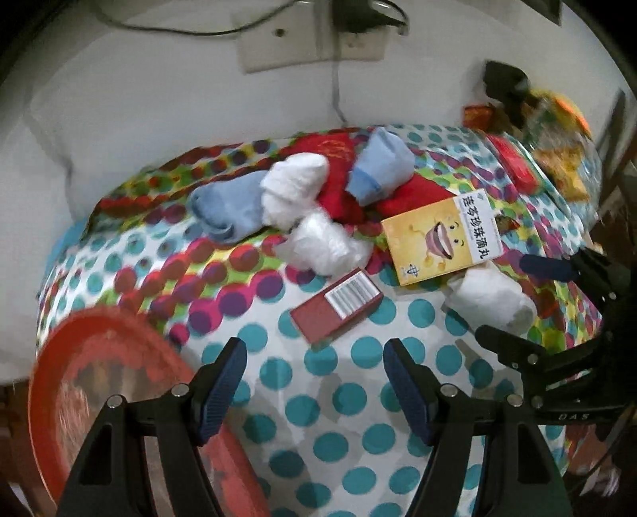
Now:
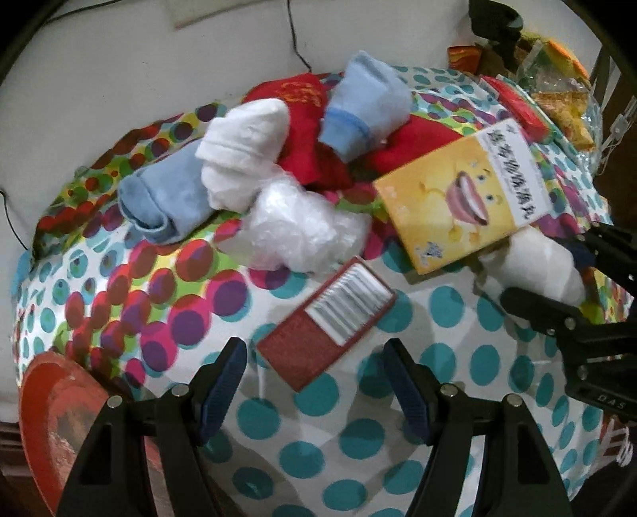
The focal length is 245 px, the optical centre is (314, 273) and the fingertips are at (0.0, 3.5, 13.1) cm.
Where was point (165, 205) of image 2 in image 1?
[230, 214]
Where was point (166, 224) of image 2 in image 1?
[228, 228]
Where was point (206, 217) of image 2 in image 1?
[257, 229]
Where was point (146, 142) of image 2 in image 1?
[208, 160]
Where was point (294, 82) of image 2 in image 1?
[333, 140]
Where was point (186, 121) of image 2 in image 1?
[243, 150]
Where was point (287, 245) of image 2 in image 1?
[316, 255]
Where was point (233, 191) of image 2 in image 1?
[283, 214]
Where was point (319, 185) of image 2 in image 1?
[342, 219]
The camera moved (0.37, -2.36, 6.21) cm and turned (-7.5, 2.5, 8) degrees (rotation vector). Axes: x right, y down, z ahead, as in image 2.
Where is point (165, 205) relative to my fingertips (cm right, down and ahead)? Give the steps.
Same point in image 1: (230, 214)
Lens distortion: too large to triangulate
Depth ≈ 13.1 cm
Right of the camera ≈ -9.5 cm
Down from the camera ≈ -4.4 cm
From the fingertips = (right, down, depth) − fingertips = (-9.5, -4.4, 13.1) − (0.0, 3.5, 13.1) = (-9.5, -7.9, 0.0) cm
Between the fingers? no
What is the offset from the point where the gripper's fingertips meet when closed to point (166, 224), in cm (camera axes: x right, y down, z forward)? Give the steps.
Same point in image 1: (228, 228)
Lens distortion: too large to triangulate
Depth ≈ 13.4 cm
Right of the camera ≈ -9.5 cm
Down from the camera ≈ -3.1 cm
From the fingertips = (right, down, depth) − fingertips = (-9.5, -3.1, 13.4) − (0.0, 3.5, 13.1) = (-9.5, -6.6, 0.3) cm
Between the fingers? no
